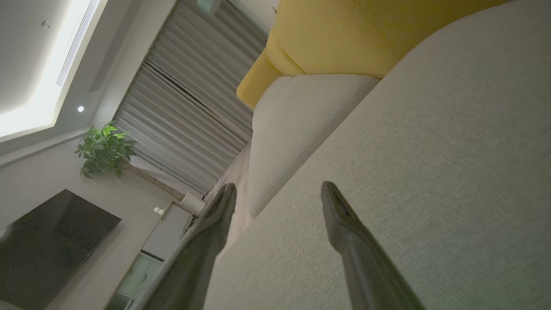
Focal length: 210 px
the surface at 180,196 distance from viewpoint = 3.36m.
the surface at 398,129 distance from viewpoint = 0.26m.
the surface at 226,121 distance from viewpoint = 3.61m.
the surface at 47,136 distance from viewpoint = 2.76m.
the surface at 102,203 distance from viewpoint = 2.63m.
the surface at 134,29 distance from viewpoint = 2.96m.
